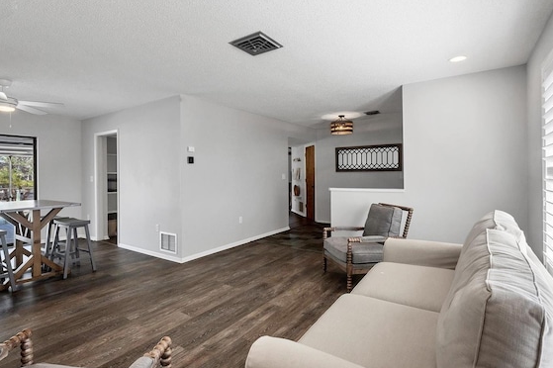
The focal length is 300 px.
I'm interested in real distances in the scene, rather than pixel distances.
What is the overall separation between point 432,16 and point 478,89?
1.77m

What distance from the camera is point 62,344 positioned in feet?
7.27

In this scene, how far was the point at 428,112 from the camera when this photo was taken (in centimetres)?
383

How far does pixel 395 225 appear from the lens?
357 centimetres

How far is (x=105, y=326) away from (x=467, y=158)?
4.16 meters

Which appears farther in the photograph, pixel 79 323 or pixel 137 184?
pixel 137 184

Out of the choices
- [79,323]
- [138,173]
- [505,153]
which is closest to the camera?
[79,323]

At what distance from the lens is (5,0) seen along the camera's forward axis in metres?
1.91

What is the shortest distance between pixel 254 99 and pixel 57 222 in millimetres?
3229

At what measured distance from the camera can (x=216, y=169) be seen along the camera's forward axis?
16.2 feet

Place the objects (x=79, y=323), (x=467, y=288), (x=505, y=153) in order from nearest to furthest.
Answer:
(x=467, y=288), (x=79, y=323), (x=505, y=153)

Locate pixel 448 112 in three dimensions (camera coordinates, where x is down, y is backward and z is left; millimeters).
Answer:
(-886, -3714, -2111)

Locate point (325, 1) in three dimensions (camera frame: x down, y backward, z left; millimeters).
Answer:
(-1252, -2021, -338)

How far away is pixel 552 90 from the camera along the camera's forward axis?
7.57 feet

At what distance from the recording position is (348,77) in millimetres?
3675

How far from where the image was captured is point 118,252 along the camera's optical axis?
487 centimetres

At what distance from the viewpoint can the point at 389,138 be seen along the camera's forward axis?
265 inches

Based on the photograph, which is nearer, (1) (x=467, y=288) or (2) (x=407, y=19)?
(1) (x=467, y=288)

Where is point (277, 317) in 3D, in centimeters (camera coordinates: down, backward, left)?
(117, -267, -1)

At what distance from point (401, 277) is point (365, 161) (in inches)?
205

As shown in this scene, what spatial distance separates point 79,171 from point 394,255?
247 inches

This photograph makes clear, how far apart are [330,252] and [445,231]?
1.47 meters

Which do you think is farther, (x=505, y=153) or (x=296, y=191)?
(x=296, y=191)
